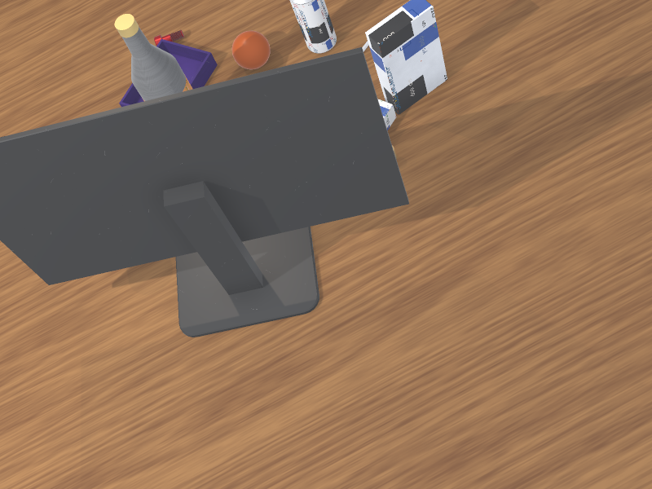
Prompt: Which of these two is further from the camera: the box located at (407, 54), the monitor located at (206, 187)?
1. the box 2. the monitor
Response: 1.

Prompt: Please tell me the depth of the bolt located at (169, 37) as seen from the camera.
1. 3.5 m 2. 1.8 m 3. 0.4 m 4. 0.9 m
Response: 2.

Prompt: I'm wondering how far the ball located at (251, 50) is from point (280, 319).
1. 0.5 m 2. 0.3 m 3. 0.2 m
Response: 1.

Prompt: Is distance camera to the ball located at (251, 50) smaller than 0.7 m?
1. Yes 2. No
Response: 2.

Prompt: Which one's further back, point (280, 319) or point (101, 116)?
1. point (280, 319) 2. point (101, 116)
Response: 1.

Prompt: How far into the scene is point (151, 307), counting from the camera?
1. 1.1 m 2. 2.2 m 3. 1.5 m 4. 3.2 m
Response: 3.

